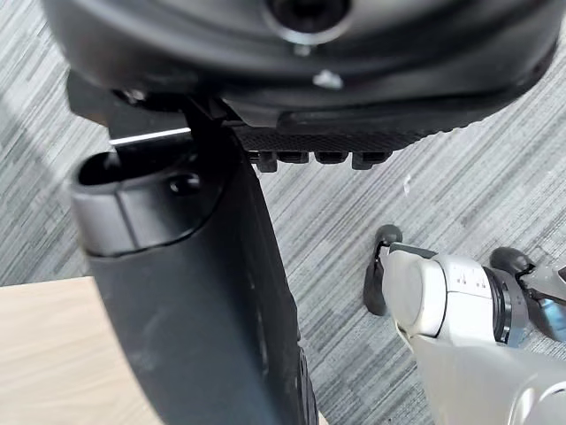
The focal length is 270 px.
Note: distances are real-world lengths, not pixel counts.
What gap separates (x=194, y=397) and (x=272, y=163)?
3.54 inches

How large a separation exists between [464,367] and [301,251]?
454 millimetres

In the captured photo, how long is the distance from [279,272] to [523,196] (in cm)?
66.7

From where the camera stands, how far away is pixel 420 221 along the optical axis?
58.9cm

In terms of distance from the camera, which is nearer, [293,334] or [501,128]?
[293,334]

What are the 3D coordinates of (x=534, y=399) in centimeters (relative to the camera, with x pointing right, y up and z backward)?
(15.8, -11.7, -16.8)

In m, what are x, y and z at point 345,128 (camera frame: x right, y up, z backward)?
(0.013, 0.021, -0.062)

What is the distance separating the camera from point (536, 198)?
533mm

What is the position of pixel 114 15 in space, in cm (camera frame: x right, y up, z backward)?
(-2.5, 2.9, -3.9)

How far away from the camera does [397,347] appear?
0.589 m

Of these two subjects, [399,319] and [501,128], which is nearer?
[399,319]

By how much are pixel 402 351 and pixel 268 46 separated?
67.9 centimetres

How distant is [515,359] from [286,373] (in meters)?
0.237

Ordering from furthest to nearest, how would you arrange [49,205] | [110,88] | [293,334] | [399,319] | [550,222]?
[49,205] → [550,222] → [399,319] → [293,334] → [110,88]

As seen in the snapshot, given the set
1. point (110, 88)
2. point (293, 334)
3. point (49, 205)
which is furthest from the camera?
point (49, 205)

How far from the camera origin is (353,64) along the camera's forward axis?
1.76 inches

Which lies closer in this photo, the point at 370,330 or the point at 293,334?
the point at 293,334

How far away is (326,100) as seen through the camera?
0.051 meters

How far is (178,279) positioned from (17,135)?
1514 mm

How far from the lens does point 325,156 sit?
113 mm

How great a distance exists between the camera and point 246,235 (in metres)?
0.058

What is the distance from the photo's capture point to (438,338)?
28.2 centimetres

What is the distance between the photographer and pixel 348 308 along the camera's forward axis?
62.5 cm
